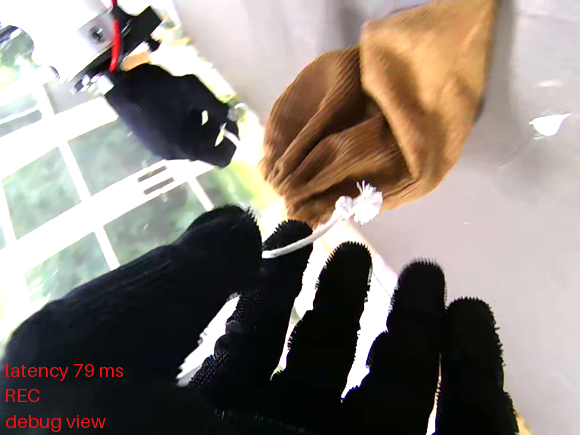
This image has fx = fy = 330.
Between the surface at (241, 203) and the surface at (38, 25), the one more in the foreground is the surface at (38, 25).
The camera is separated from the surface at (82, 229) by 25.5 inches.
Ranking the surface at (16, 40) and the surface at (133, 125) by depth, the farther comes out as the surface at (16, 40).
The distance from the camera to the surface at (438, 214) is 14.3 inches.
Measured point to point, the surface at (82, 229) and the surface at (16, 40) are 31.2 inches apart.
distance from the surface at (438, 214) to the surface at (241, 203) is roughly 15.2 inches
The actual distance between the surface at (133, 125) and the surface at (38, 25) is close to 4.3 inches.
